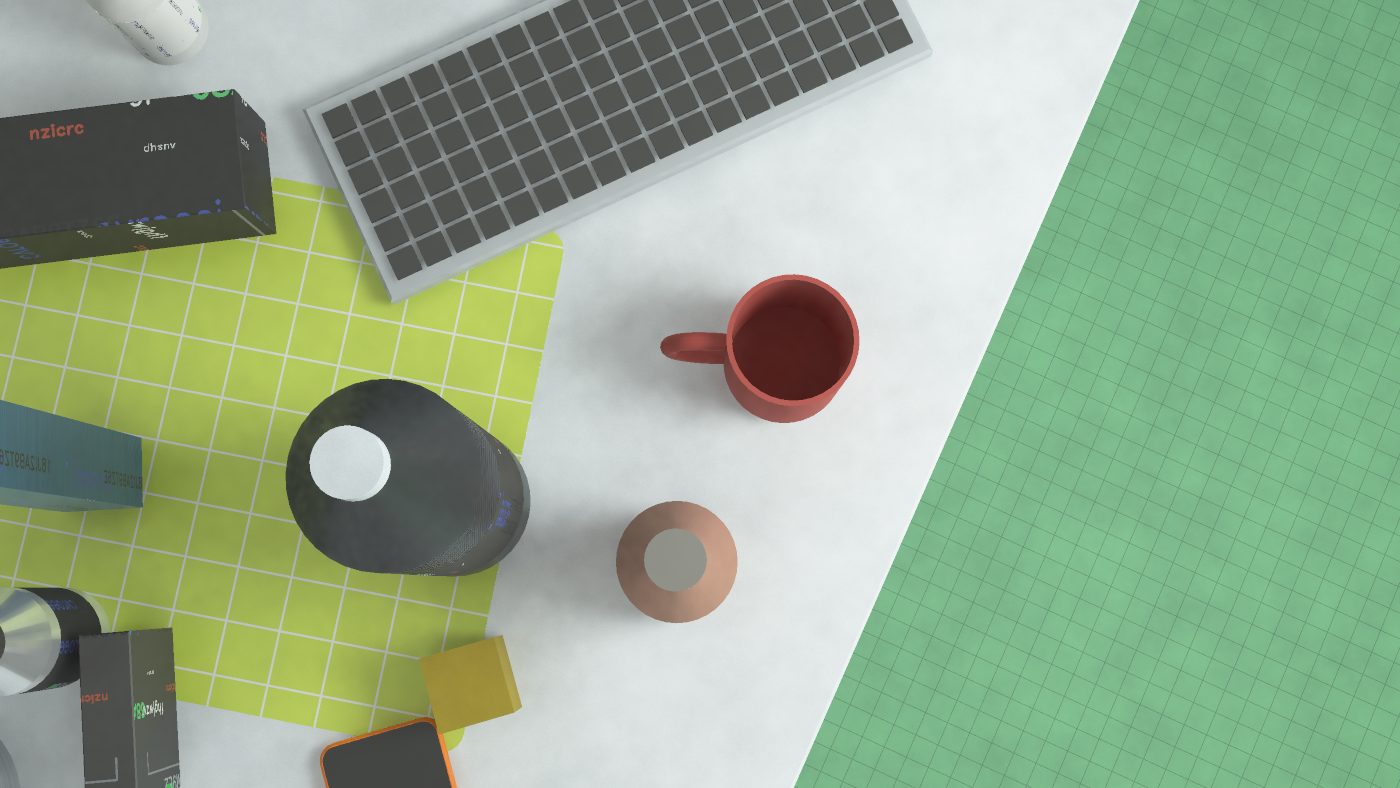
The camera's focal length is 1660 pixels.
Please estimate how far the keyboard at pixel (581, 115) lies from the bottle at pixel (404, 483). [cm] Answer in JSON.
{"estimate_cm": 35.7}

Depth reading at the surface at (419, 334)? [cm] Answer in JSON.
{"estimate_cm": 99.5}

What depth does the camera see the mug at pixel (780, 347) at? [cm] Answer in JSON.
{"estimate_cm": 99.1}

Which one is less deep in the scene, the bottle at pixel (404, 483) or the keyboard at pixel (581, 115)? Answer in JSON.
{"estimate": "bottle"}

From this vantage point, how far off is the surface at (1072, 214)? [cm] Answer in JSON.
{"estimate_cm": 170.4}

